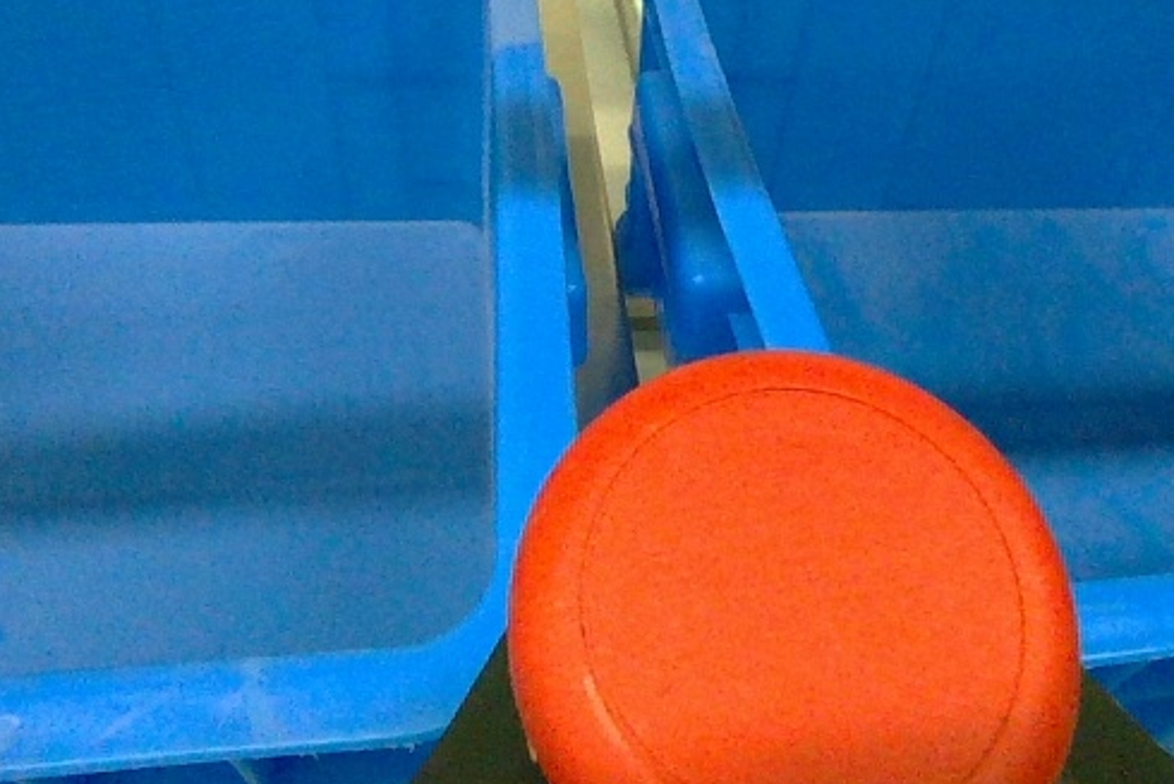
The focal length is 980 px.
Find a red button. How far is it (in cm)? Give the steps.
Location: (794, 634)
Endpoints: (513, 612), (1072, 612)
Apparent span = 1072 - 513 = 559 px
Physical span ≈ 3.6 cm
Depth = focal length · physical span / apparent span = 980 · 3.6 / 559 = 6.3 cm
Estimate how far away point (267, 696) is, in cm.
13.6
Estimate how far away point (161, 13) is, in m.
0.367
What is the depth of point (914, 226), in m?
0.501
